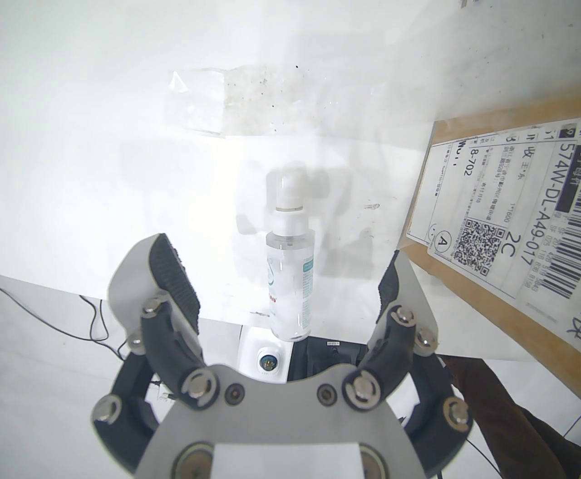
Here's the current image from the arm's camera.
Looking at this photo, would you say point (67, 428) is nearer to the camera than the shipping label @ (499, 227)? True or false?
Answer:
False
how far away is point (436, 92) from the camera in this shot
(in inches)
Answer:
Approx. 6 inches
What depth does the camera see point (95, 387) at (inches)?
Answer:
Approx. 43 inches
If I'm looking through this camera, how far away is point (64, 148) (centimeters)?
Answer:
Approx. 17 centimeters
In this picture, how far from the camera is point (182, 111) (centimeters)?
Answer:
Approx. 16 centimeters
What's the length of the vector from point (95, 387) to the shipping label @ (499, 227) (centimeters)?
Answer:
Approx. 169 centimeters
